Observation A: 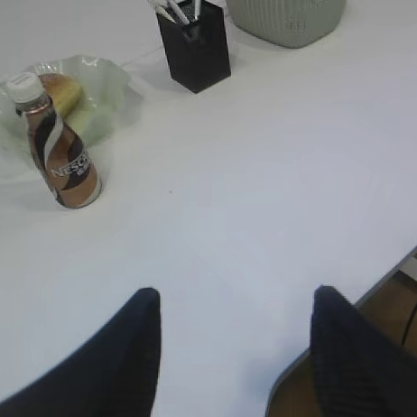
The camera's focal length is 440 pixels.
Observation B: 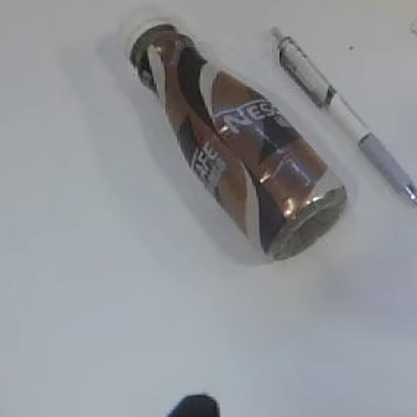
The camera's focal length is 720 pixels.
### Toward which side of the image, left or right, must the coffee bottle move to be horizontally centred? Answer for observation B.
left

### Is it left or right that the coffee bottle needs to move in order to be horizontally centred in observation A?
right

